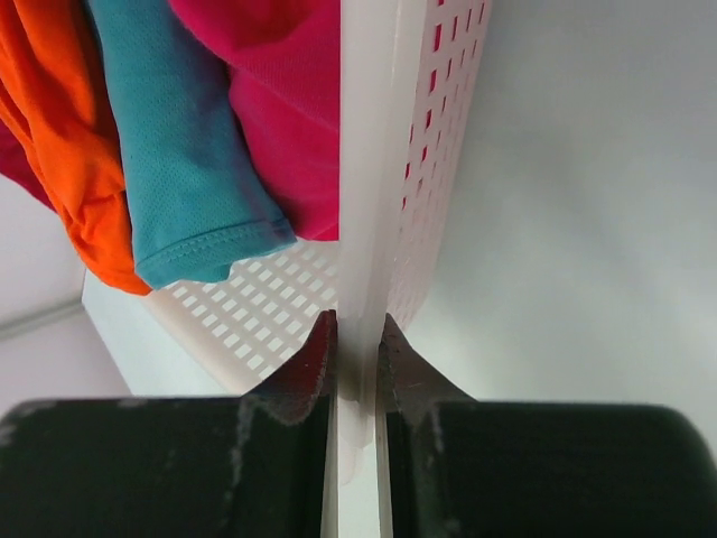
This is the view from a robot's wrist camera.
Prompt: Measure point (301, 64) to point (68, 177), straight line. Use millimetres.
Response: 112 mm

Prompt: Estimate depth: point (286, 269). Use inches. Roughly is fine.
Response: 10 in

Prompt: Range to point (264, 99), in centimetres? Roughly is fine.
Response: 15 cm

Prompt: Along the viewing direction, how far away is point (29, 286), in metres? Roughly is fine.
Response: 0.73 m

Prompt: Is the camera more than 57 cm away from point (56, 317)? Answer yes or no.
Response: yes

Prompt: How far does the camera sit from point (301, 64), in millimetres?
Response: 133 mm

